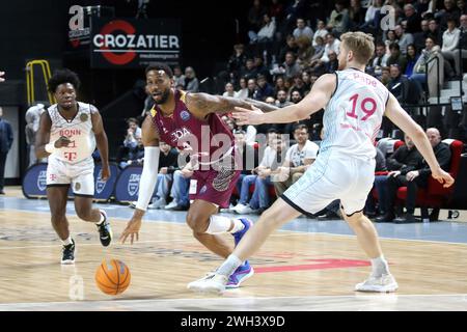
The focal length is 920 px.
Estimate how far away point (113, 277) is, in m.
6.984
